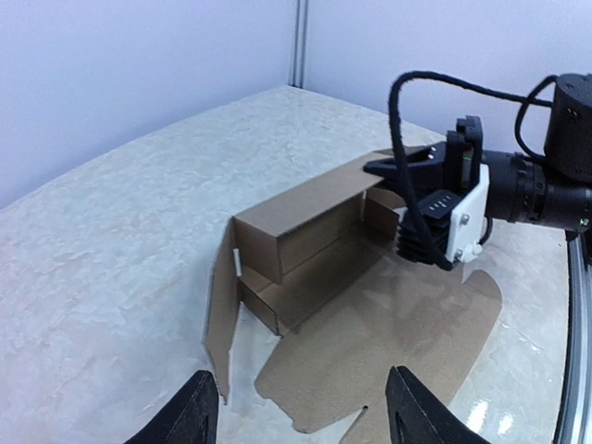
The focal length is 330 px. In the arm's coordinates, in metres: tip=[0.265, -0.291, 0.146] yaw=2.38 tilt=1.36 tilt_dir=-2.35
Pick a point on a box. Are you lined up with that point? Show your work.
Box: at (309, 259)
Where the gripper would land if lowered straight down: below the image
Error right in the image ~ 0.019 m
Error up in the image ~ 0.194 m
Image right, in the arm's axes = (cos(yaw), sin(yaw)) = (cos(2.38), sin(2.38)) = (-0.724, 0.690)
Image up, in the arm's axes = (-sin(yaw), cos(yaw)) = (-0.690, -0.724)
Move = error right * image right + error up * image up = 0.019 * (-0.724, 0.690) + 0.194 * (-0.690, -0.724) = (-0.148, -0.127) m
Goal = tip + move = (0.265, -0.291) + (-0.148, -0.127) = (0.117, -0.418) m
Length of the move = sqrt((-0.148)**2 + (-0.127)**2) = 0.195 m
Lined up (within 0.02 m)? 0.195 >= 0.02, so no
